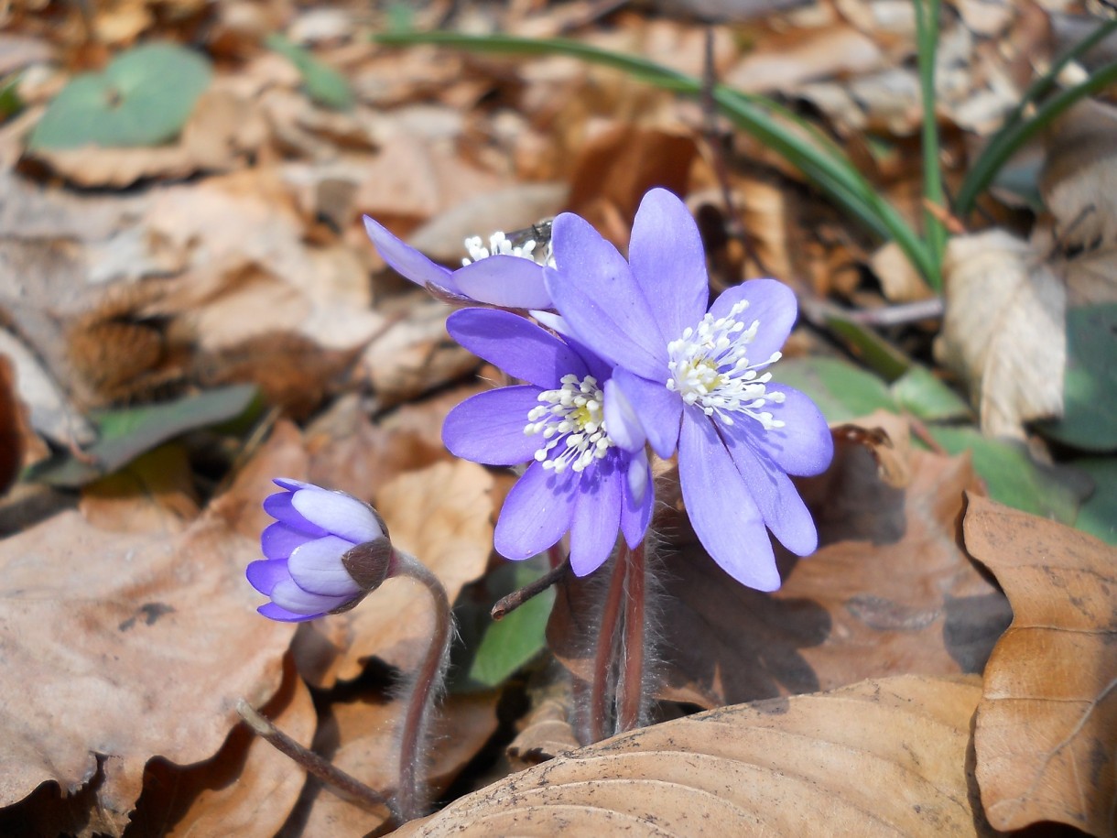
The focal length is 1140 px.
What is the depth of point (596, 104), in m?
0.20
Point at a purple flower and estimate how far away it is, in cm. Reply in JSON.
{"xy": [700, 380], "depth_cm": 8.5}
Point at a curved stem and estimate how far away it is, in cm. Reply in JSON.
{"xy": [421, 689], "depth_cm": 9.4}
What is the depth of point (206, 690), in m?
0.10
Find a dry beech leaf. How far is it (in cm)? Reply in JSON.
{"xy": [826, 593], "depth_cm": 10.6}
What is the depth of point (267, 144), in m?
0.21
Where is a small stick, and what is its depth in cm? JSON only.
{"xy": [315, 763], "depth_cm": 9.3}
